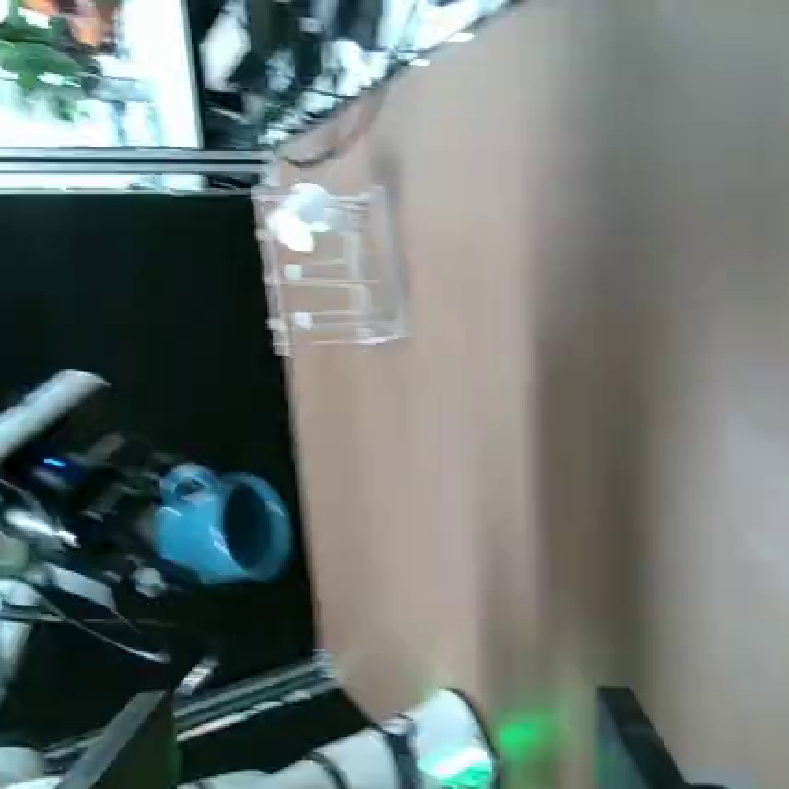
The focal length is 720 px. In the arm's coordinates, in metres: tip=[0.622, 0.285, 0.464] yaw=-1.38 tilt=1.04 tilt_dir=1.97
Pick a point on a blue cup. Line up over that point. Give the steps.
Blue cup: at (216, 520)
Where the gripper would land: right of the image
Error right in the image ≈ -0.317 m
Error up in the image ≈ -0.081 m
Image right, in the arm's axes = (cos(yaw), sin(yaw)) = (cos(-1.38), sin(-1.38)) = (0.190, -0.982)
Image up, in the arm's axes = (-sin(yaw), cos(yaw)) = (0.982, 0.190)
Move = error right * image right + error up * image up = -0.317 * (0.190, -0.982) + (-0.081) * (0.982, 0.190) = (-0.140, 0.296) m
New position = tip + move = (0.622, 0.285) + (-0.140, 0.296) = (0.482, 0.581) m
Distance to move = sqrt((-0.140)^2 + 0.296^2) = 0.327 m
Lined up already (within 0.02 m)? 0.327 >= 0.02, so no
